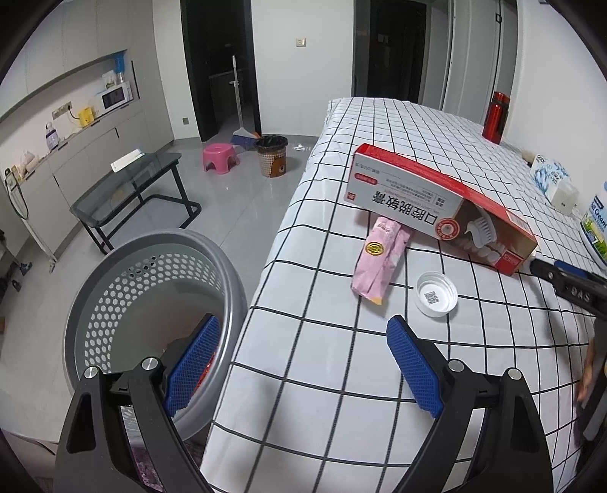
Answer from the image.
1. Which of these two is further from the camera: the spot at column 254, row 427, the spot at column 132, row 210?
the spot at column 132, row 210
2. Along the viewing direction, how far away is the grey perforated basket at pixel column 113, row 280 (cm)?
25.6 centimetres
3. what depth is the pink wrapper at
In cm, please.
17.5 centimetres
